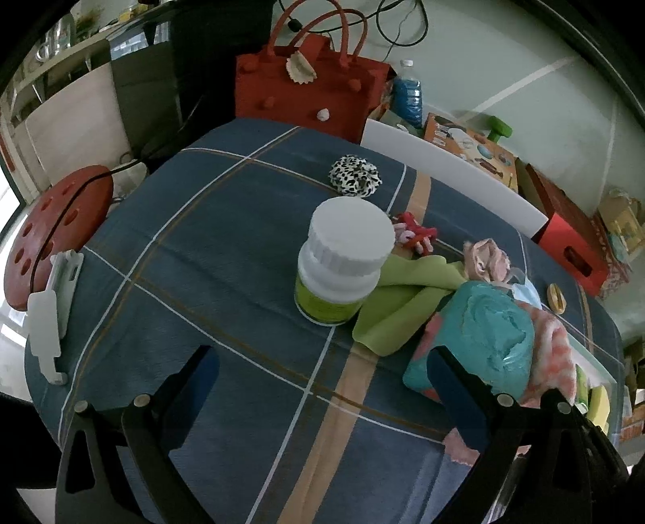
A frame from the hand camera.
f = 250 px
The spot at (271, 130) — depth? -> 14.4 in
Point to a leopard scrunchie. Answer none if you can't see it. -> (354, 177)
Can you see the white-capped bottle? Return a boolean. -> true
Give a pixel on a red bag, and its distance along the optical axis in inches. Answer none if you can't see it. -> (310, 93), 14.8 in
